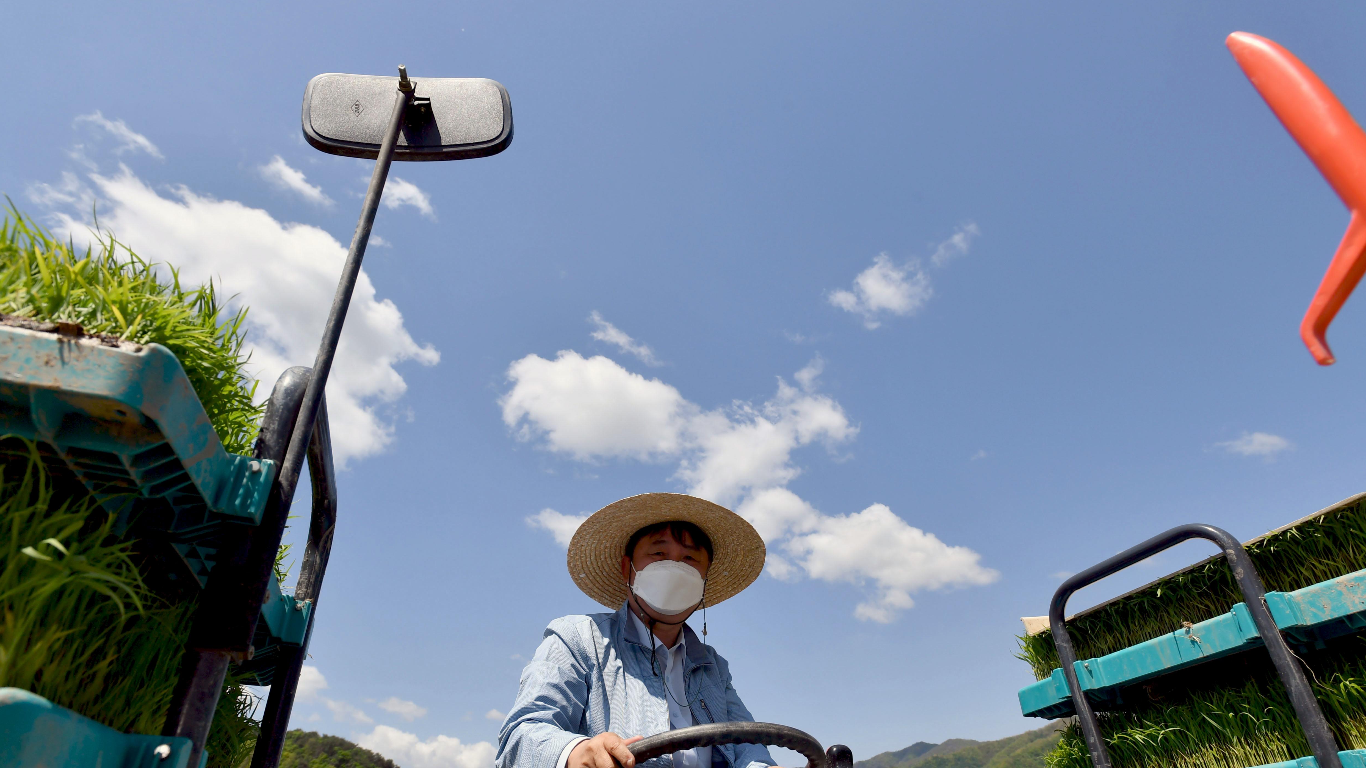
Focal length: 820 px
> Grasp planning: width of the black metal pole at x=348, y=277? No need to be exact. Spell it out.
Seventeen millimetres
